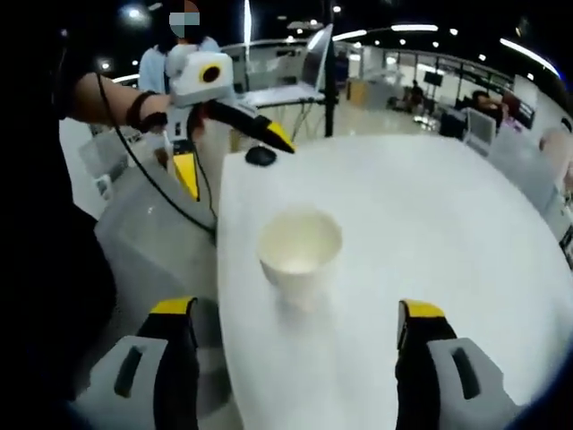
Input: I need to know which is nearer the camera, the point at (252,254) or the point at (228,195).
(1) the point at (228,195)
(2) the point at (252,254)
Output: 2
Input: Of the grey box at (148,237) and the point at (205,261), which has the smaller depth?
(1) the grey box at (148,237)
(2) the point at (205,261)
Output: 1
Input: From where the camera stands, is the point at (298,279) or the point at (318,66) closer?
(1) the point at (318,66)
(2) the point at (298,279)
Output: 2
